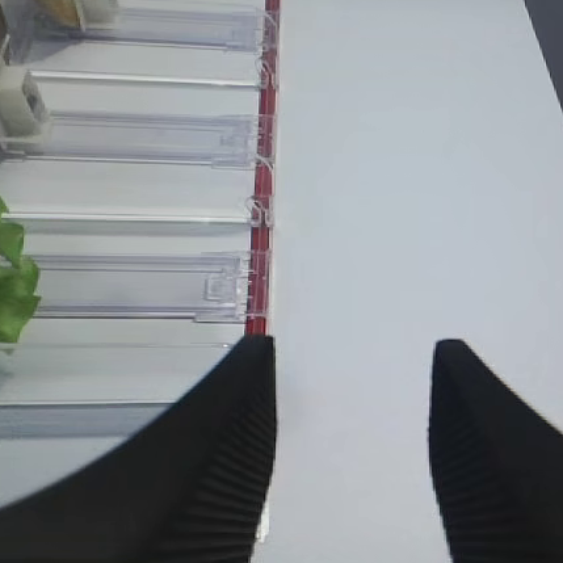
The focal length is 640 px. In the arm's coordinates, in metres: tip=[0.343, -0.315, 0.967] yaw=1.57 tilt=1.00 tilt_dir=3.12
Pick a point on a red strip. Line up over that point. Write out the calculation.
Red strip: at (263, 185)
Spot straight below the gripper: (340, 549)
Error right in the image ~ -0.049 m
Error up in the image ~ 0.194 m
Image right, in the arm's axes = (cos(yaw), sin(yaw)) = (cos(1.57), sin(1.57)) = (0.001, 1.000)
Image up, in the arm's axes = (-sin(yaw), cos(yaw)) = (-1.000, 0.001)
Move = error right * image right + error up * image up = -0.049 * (0.001, 1.000) + 0.194 * (-1.000, 0.001) = (-0.194, -0.049) m
Goal = tip + move = (0.343, -0.315) + (-0.194, -0.049) = (0.149, -0.364) m
Length of the move = sqrt((-0.194)**2 + (-0.049)**2) = 0.200 m
Lined up before moving (within 0.02 m)? 0.200 >= 0.02, so no
